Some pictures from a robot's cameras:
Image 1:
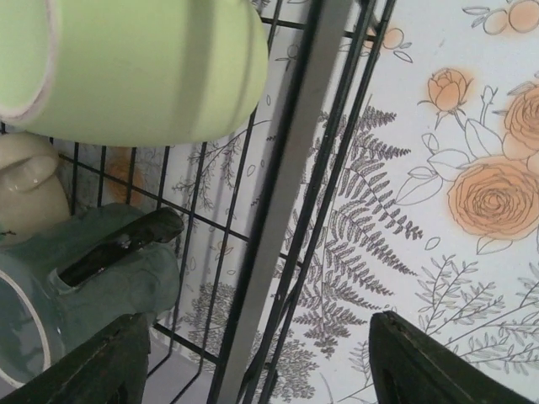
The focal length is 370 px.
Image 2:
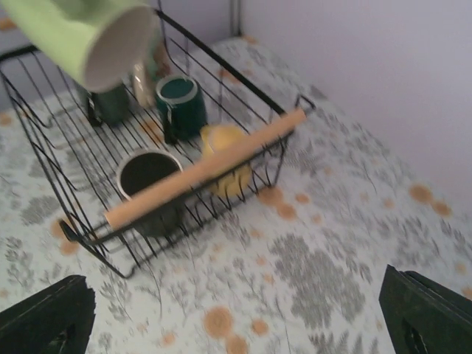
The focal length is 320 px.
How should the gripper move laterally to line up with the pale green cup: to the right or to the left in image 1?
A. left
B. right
A. left
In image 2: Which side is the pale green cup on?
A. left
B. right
A. left
